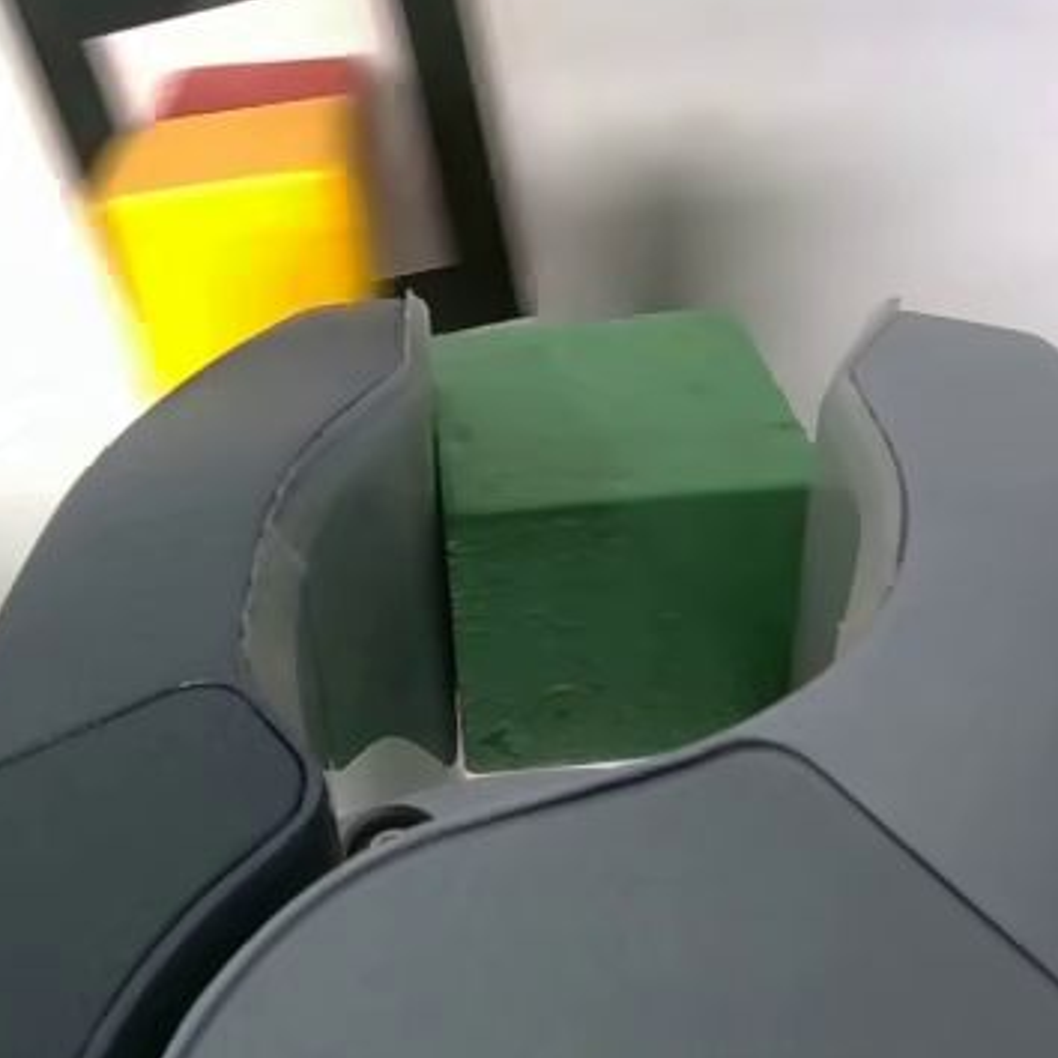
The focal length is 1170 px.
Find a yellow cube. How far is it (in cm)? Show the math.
Position in the image: (234, 225)
Opposite edges: (117, 272), (358, 181)
Size in pixels = √((358 - 117)² + (272 - 181)²) = 258 px
Physical size ≈ 4.2 cm
Depth = focal length × physical size / size in pixels = 1170 × 4.2 / 258 = 19.0 cm
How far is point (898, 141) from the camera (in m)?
0.27
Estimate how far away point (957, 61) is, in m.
0.26
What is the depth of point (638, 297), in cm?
28.7
